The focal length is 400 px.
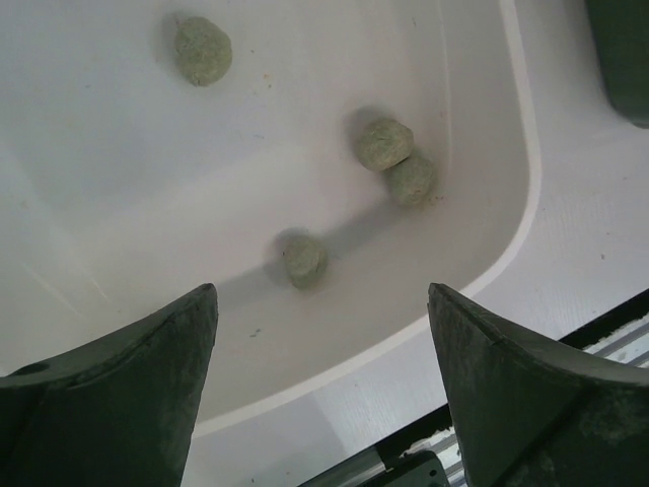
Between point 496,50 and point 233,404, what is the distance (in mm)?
218

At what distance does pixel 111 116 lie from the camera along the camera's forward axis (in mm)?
219

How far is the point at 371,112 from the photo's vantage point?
25.4 cm

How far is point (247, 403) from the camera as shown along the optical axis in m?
0.194

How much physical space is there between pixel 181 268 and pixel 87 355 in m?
0.169

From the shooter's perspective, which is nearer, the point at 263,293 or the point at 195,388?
the point at 195,388

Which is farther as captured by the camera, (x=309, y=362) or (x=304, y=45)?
(x=304, y=45)

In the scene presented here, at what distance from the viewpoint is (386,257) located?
26.6 cm

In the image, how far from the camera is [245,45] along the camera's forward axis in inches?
8.98

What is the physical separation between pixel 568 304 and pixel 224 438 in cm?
29.8

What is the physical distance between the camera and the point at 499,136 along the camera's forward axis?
213 millimetres

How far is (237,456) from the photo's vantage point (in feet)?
0.942

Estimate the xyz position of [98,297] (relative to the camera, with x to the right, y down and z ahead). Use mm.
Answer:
(-139, 32, 238)

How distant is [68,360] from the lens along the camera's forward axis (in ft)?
0.262

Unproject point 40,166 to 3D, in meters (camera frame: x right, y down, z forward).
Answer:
(-0.159, -0.043, 0.215)

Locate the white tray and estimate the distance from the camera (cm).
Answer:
(477,275), 21.4 cm

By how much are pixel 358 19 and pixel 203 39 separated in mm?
96

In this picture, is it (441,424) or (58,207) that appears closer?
(58,207)
